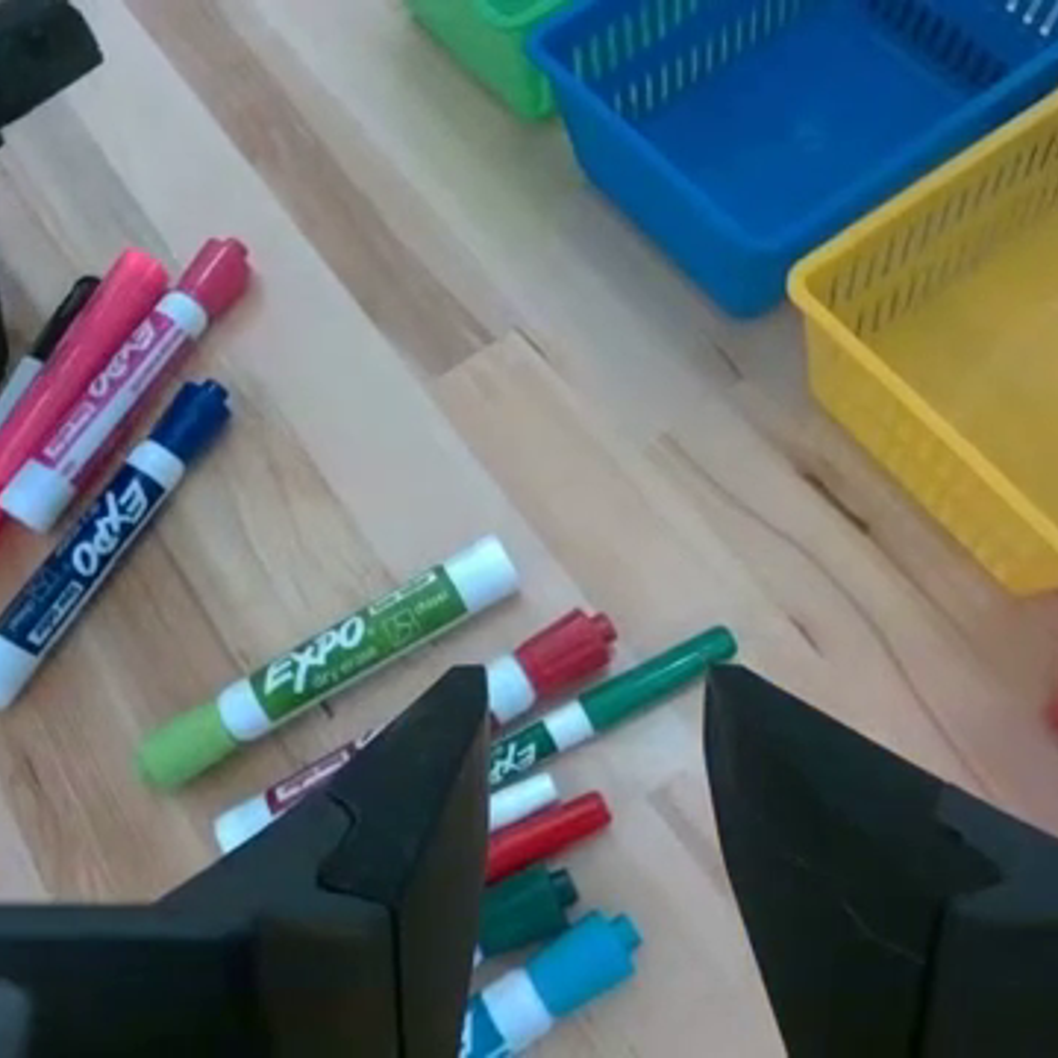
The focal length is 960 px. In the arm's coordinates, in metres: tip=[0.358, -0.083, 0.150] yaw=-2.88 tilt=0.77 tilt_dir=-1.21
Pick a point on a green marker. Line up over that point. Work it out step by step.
Green marker: pixel (459, 586)
Where the gripper would land: (601, 839)
Gap right in the picture ≈ -0.038 m
Gap up in the picture ≈ 0.069 m
Picture right, in the arm's axes = (cos(yaw), sin(yaw)) = (cos(-2.88), sin(-2.88)) = (-0.966, -0.259)
Picture up, in the arm's axes = (-sin(yaw), cos(yaw)) = (0.259, -0.966)
Move = gap right × picture right + gap up × picture up = -0.038 × (-0.966, -0.259) + 0.069 × (0.259, -0.966) = (0.055, -0.057) m
New position = tip + move = (0.358, -0.083) + (0.055, -0.057) = (0.413, -0.140) m
Distance to move = √(0.055² + (-0.057)²) = 0.079 m
Lined up already (within 0.02 m)? 0.079 ≥ 0.02, so no
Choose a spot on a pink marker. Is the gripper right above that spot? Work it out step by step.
Pink marker: pixel (42, 489)
Where the gripper would land: (601, 839)
Gap right in the picture ≈ -0.173 m
Gap up in the picture ≈ 0.105 m
Picture right, in the arm's axes = (cos(yaw), sin(yaw)) = (cos(-2.88), sin(-2.88)) = (-0.966, -0.259)
Picture up, in the arm's axes = (-sin(yaw), cos(yaw)) = (0.259, -0.966)
Move = gap right × picture right + gap up × picture up = -0.173 × (-0.966, -0.259) + 0.105 × (0.259, -0.966) = (0.194, -0.057) m
New position = tip + move = (0.358, -0.083) + (0.194, -0.057) = (0.552, -0.140) m
Distance to move = √(0.194² + (-0.057)²) = 0.202 m
Lined up (within 0.02 m)? 0.202 ≥ 0.02, so no
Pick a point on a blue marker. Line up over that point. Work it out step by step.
Blue marker: pixel (48, 603)
Where the gripper would land: (601, 839)
Gap right in the picture ≈ -0.164 m
Gap up in the picture ≈ 0.068 m
Picture right, in the arm's axes = (cos(yaw), sin(yaw)) = (cos(-2.88), sin(-2.88)) = (-0.966, -0.259)
Picture up, in the arm's axes = (-sin(yaw), cos(yaw)) = (0.259, -0.966)
Move = gap right × picture right + gap up × picture up = -0.164 × (-0.966, -0.259) + 0.068 × (0.259, -0.966) = (0.176, -0.023) m
New position = tip + move = (0.358, -0.083) + (0.176, -0.023) = (0.534, -0.106) m
Distance to move = √(0.176² + (-0.023)²) = 0.177 m
Lined up already (within 0.02 m)? 0.177 ≥ 0.02, so no
